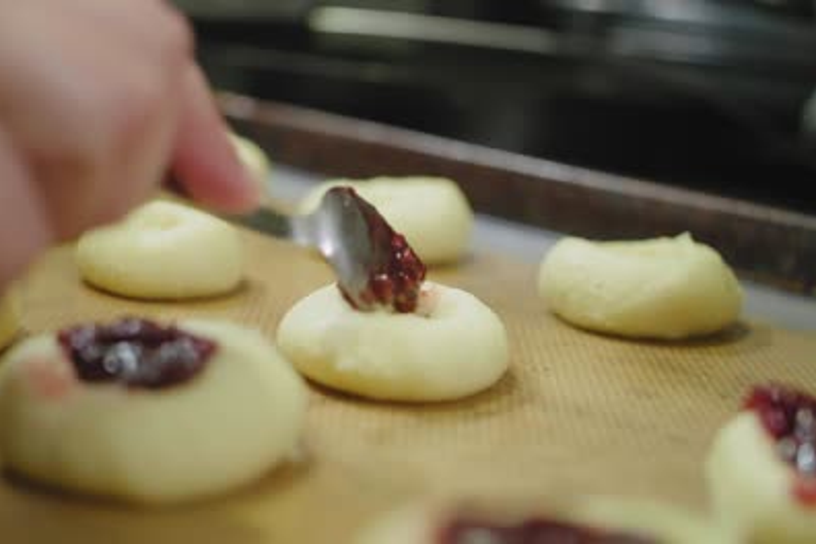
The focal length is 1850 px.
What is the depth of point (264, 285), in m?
0.491
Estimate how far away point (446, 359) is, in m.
0.407
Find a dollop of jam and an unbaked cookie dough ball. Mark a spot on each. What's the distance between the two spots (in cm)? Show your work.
Dollop of jam: pixel (134, 353), depth ≈ 37.0 cm
Unbaked cookie dough ball: pixel (147, 411), depth ≈ 35.5 cm
Difference across the image ≈ 1.1 cm
Depth difference = 37.0 - 35.5 = 1.5 cm
Total distance = sqrt(difference across the image^2 + depth difference^2) = sqrt(1.1^2 + 1.5^2) = 1.9 cm
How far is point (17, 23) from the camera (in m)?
0.304
